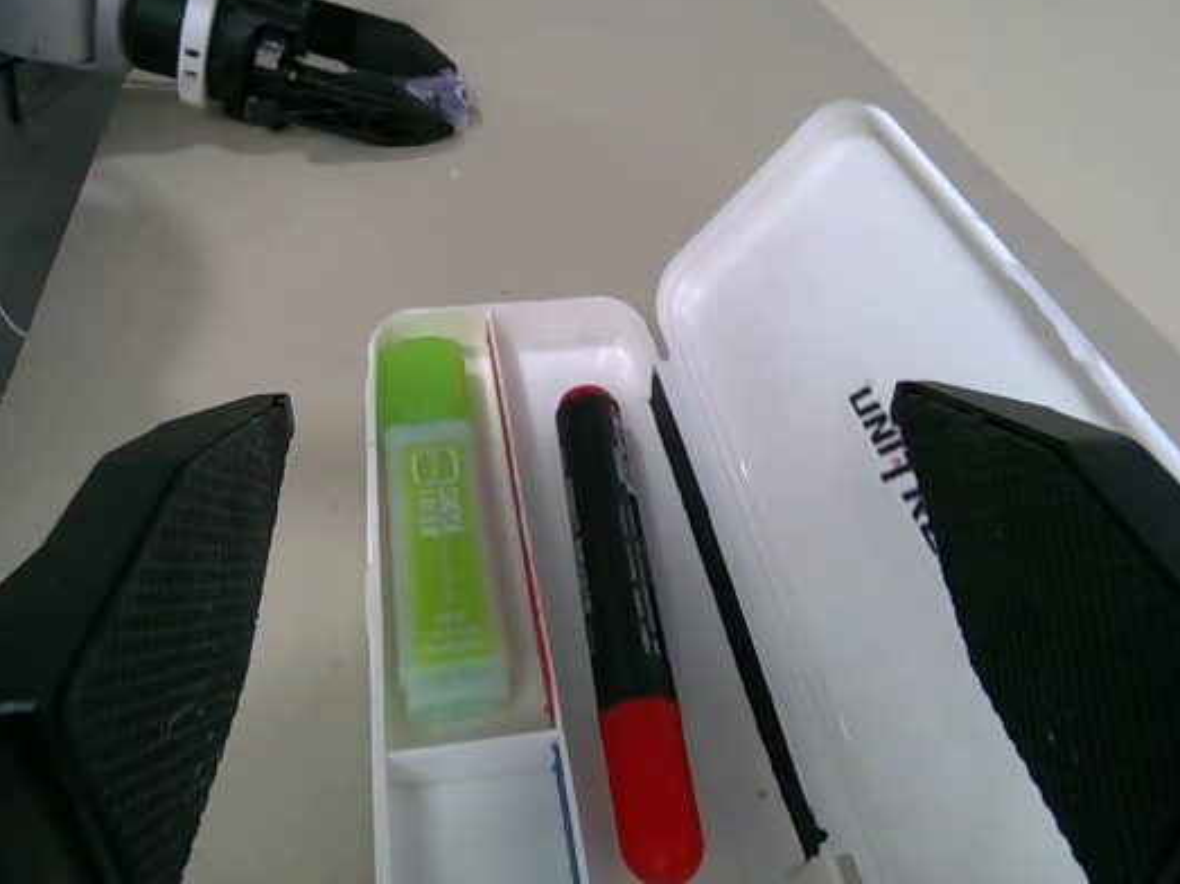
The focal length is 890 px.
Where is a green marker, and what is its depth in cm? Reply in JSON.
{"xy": [454, 659], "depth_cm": 20.1}
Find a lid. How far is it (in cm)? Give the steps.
Pixel: (418, 370)
Edge pixels: (378, 384), (466, 376)
Apparent span = sqrt((466 - 378)^2 + (384 - 376)^2) = 88 px
Real span: about 2.5 cm
Depth = focal length * real span / apparent span = 890 * 2.5 / 88 = 25.3 cm
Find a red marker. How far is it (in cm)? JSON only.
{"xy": [650, 776], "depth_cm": 18.5}
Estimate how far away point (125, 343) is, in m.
0.292
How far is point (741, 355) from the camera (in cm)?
24.4
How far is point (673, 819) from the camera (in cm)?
18.0
